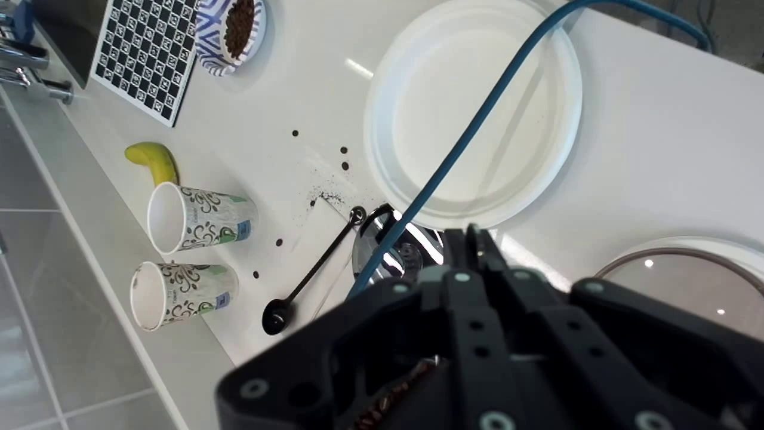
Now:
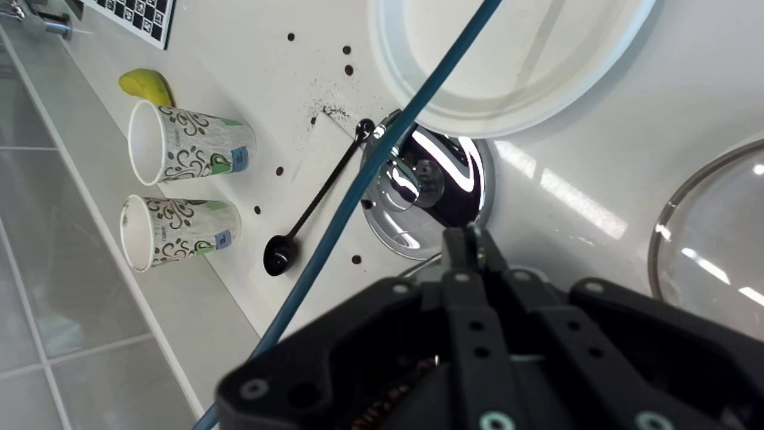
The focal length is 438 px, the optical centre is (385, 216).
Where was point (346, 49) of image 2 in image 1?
[343, 149]
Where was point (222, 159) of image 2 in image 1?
[230, 232]
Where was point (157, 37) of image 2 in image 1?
[167, 116]
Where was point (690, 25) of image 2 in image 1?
[595, 166]
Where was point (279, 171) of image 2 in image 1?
[279, 242]
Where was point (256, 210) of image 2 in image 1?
[255, 275]
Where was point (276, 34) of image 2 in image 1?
[282, 129]
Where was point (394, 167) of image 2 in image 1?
[383, 249]
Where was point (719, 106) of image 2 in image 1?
[615, 223]
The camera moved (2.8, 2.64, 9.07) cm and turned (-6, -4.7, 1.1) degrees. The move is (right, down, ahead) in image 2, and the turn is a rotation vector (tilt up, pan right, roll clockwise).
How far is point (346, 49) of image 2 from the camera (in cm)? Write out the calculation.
Same point in image 1: (343, 149)
Lens distortion: small
Without the rotation = (343, 149) rotated by (6, 4.7, -1.1) degrees = (377, 102)
Disparity in y = 102 - 49 = 53 px
Pixels from centre = 102 - 216 = -114 px
Depth = (focal length · move down - pixels from centre · move ahead) / disparity = (438 · 2.64 - (-114) · 9.07) / 53 = (1156.32 - (-1033.98)) / 53 = 2190.3 / 53 = 41.3 cm
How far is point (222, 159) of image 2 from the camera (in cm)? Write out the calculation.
Same point in image 1: (230, 232)
Lens distortion: small
Without the rotation = (230, 232) rotated by (6, 4.7, -1.1) degrees = (269, 189)
Disparity in x = 269 - 222 = 47 px
Pixels from centre = 269 - 385 = -116 px
Depth = (focal length · move right - pixels from centre · move ahead) / disparity = (438 · 2.8 - (-116) · 9.07) / 47 = (1226.4 - (-1052.12)) / 47 = 2278.52 / 47 = 48.5 cm
